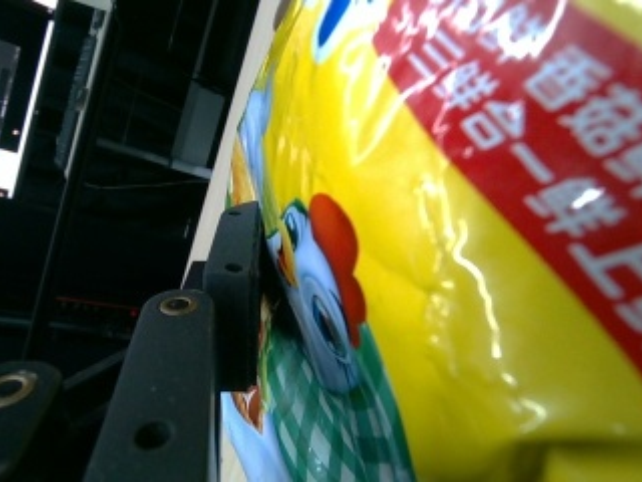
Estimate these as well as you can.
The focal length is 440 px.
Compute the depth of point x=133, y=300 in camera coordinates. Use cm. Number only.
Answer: 189.8
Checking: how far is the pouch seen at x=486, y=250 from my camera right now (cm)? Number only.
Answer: 4.9
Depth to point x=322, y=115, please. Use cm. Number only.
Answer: 6.9
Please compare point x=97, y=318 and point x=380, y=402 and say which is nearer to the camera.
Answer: point x=380, y=402
